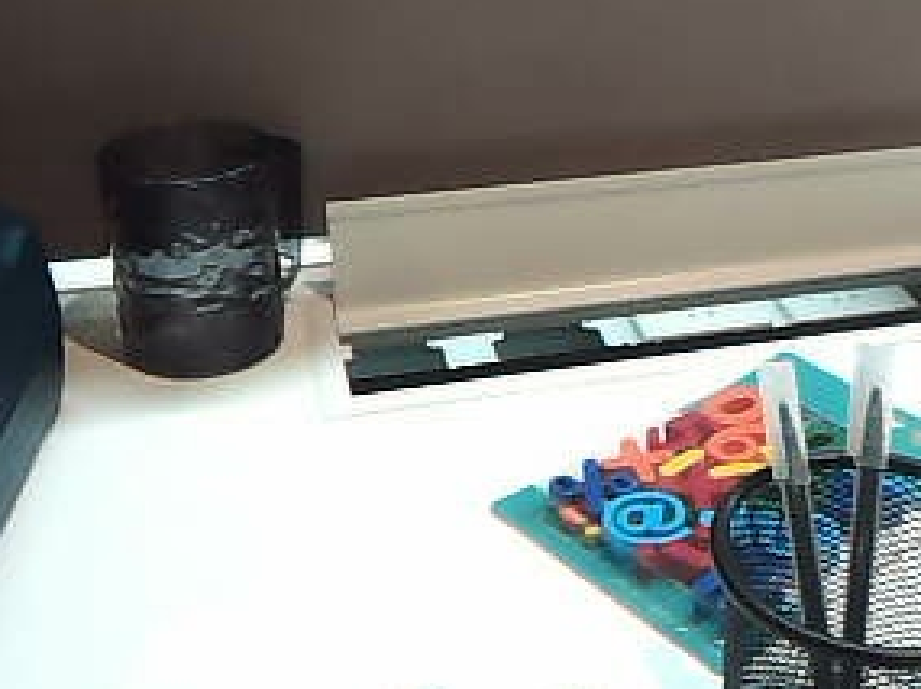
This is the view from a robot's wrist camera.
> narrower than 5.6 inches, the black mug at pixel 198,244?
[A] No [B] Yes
B
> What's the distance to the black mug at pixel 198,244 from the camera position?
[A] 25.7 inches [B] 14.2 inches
A
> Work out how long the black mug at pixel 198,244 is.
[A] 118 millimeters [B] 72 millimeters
A
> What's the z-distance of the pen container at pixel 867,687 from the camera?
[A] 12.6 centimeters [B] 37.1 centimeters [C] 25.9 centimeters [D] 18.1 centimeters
B
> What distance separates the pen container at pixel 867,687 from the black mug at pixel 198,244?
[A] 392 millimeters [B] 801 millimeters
A
